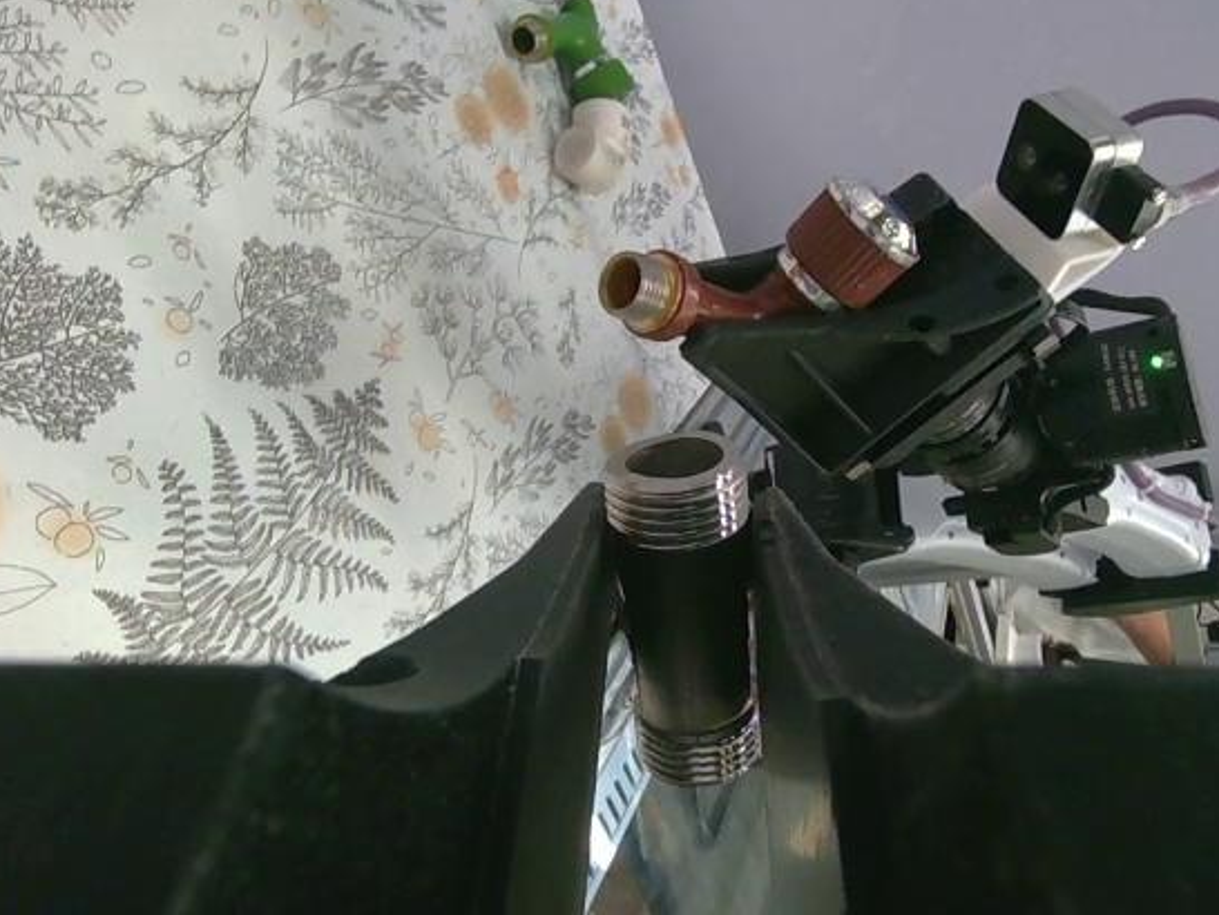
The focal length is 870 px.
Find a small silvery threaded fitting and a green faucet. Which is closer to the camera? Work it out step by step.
Small silvery threaded fitting: at (679, 503), depth ≈ 11.8 cm
Green faucet: at (570, 39), depth ≈ 54.1 cm
Compare the depths: 11.8 < 54.1
Answer: small silvery threaded fitting
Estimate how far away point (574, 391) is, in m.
0.511
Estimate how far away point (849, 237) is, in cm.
26.7
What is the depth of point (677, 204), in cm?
69.3
